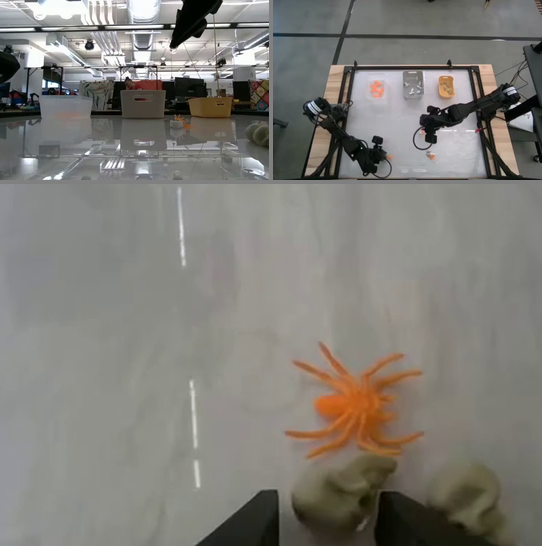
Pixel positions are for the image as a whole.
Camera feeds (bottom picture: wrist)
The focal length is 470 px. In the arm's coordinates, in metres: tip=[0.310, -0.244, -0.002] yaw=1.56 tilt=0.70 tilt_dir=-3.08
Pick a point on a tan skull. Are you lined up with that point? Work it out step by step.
Tan skull: at (338, 490)
Going straight down, the gripper lands at: (332, 511)
Gap right in the picture ≈ 0.002 m
Gap up in the picture ≈ 0.005 m
Picture right, in the arm's axes = (cos(yaw), sin(yaw)) = (cos(1.56), sin(1.56)) = (0.011, 1.000)
Picture up, in the arm's axes = (-sin(yaw), cos(yaw)) = (-1.000, 0.011)
Move = gap right × picture right + gap up × picture up = 0.002 × (0.011, 1.000) + 0.005 × (-1.000, 0.011) = (-0.005, 0.002) m
Target = tip + move = (0.310, -0.244) + (-0.005, 0.002) = (0.305, -0.242) m
Length of the move = √((-0.005)² + 0.002²) = 0.005 m
Lined up (within 0.02 m)? 0.005 < 0.02, so yes
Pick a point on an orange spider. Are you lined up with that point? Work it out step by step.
Orange spider: at (350, 407)
Going straight down, the gripper lands at: (332, 511)
Gap right in the picture ≈ 0.006 m
Gap up in the picture ≈ 0.026 m
Picture right, in the arm's axes = (cos(yaw), sin(yaw)) = (cos(1.56), sin(1.56)) = (0.011, 1.000)
Picture up, in the arm's axes = (-sin(yaw), cos(yaw)) = (-1.000, 0.011)
Move = gap right × picture right + gap up × picture up = 0.006 × (0.011, 1.000) + 0.026 × (-1.000, 0.011) = (-0.026, 0.006) m
Target = tip + move = (0.310, -0.244) + (-0.026, 0.006) = (0.284, -0.238) m
Length of the move = √((-0.026)² + 0.006²) = 0.027 m
Lined up (within 0.02 m)? 0.027 ≥ 0.02, so no
